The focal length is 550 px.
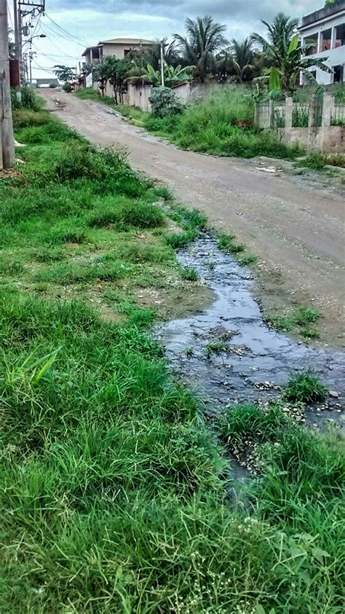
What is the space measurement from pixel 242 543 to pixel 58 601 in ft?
2.41

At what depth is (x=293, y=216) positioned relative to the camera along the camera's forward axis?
9156mm

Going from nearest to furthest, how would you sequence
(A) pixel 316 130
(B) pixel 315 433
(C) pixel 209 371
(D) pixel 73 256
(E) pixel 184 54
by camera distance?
(B) pixel 315 433
(C) pixel 209 371
(D) pixel 73 256
(A) pixel 316 130
(E) pixel 184 54

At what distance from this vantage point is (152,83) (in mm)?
33062

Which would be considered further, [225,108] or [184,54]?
[184,54]

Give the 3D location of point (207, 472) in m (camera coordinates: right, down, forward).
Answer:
(0.18, 0.86, 2.86)

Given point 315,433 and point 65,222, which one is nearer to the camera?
point 315,433

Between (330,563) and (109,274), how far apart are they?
444 cm

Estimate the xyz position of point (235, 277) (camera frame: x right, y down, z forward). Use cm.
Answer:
(74, -34, 646)

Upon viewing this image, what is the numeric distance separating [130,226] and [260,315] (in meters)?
3.68

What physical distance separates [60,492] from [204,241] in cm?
588

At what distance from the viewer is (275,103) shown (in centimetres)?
1809

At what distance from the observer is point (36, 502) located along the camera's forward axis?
2521 millimetres

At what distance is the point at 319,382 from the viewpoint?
3.92 metres

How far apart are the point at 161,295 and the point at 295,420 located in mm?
2612

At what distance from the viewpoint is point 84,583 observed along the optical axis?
2104 millimetres

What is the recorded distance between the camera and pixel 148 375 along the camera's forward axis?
3.68 metres

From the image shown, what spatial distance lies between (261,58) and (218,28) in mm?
4643

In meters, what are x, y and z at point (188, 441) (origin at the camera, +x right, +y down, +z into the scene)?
(0.09, 0.74, 3.05)

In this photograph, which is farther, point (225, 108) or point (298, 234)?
point (225, 108)

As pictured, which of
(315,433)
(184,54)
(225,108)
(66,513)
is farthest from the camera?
(184,54)

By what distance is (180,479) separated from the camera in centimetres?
284

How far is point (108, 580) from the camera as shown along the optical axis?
82.7 inches
